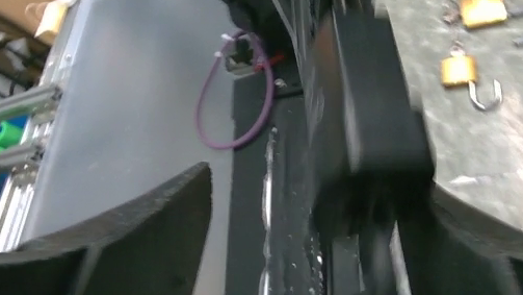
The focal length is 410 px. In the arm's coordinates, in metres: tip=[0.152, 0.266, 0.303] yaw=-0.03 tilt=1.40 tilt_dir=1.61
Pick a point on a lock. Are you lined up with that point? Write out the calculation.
Lock: pixel (482, 8)
Spot straight below the gripper: (427, 283)
Error right in the picture: about 0.105 m
Error up in the picture: about 0.298 m
Picture right, in the arm's axes = (cos(yaw), sin(yaw)) = (cos(-0.03), sin(-0.03)) = (1.000, -0.030)
Picture up, in the arm's axes = (-sin(yaw), cos(yaw)) = (0.030, 1.000)
Move = error right * picture right + error up * picture up = 0.105 * (1.000, -0.030) + 0.298 * (0.030, 1.000) = (0.114, 0.295) m
New position = tip + move = (0.152, 0.266) + (0.114, 0.295) = (0.266, 0.561) m
Length of the move = sqrt(0.114^2 + 0.295^2) = 0.316 m
Lined up (within 0.02 m)? 0.316 >= 0.02, so no
